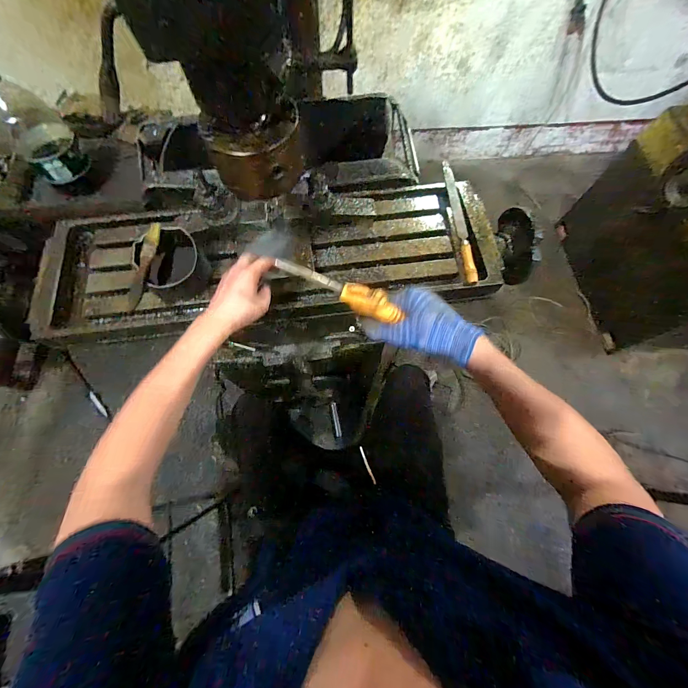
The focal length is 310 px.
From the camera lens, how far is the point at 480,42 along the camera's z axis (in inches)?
51.90

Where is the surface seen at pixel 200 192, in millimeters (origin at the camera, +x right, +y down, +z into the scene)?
(-220, -234, 483)

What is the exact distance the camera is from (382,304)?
13.72 inches

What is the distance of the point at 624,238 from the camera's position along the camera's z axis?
4.412ft

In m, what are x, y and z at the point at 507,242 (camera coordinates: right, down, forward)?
(0.339, -0.211, 0.651)

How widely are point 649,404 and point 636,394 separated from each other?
2.35 inches

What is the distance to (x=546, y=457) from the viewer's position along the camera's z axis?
331mm

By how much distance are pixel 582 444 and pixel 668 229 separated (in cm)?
138.3

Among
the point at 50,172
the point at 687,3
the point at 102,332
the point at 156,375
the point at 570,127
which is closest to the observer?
the point at 156,375

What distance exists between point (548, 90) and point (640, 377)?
1412 millimetres

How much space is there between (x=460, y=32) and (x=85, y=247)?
63.47 inches

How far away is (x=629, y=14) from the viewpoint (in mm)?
1299

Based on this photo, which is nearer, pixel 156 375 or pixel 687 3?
pixel 156 375

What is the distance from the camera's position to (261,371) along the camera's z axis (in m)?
0.793

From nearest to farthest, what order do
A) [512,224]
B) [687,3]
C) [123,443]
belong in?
[123,443] < [512,224] < [687,3]

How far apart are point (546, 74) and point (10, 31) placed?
7.124ft

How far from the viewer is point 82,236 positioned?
0.572m

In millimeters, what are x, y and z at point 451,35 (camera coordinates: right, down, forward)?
(442, -1267, 1285)

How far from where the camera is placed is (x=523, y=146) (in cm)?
177.4

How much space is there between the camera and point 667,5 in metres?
1.258

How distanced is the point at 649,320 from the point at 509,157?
116.3 centimetres

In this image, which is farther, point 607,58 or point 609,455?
point 607,58
